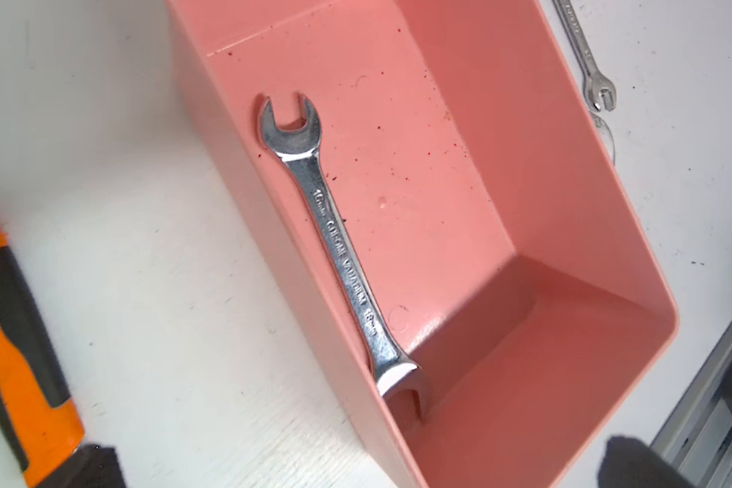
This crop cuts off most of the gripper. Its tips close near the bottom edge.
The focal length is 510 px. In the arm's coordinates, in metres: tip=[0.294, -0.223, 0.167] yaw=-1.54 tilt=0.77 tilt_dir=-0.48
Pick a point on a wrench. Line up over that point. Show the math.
Wrench: at (294, 143)
Spot straight below the gripper: (222, 355)
Error right in the picture ~ 0.030 m
Error up in the picture ~ 0.095 m
Picture right, in the arm's axes = (cos(yaw), sin(yaw)) = (cos(-1.54), sin(-1.54)) = (0.031, -1.000)
Picture up, in the arm's axes = (-sin(yaw), cos(yaw)) = (1.000, 0.031)
Move = error right * picture right + error up * picture up = 0.030 * (0.031, -1.000) + 0.095 * (1.000, 0.031) = (0.096, -0.027) m
Target = tip + move = (0.294, -0.223) + (0.096, -0.027) = (0.390, -0.250) m
Distance to move = sqrt(0.096**2 + (-0.027)**2) = 0.100 m
Lined up before the move (within 0.02 m)? 0.100 >= 0.02, so no
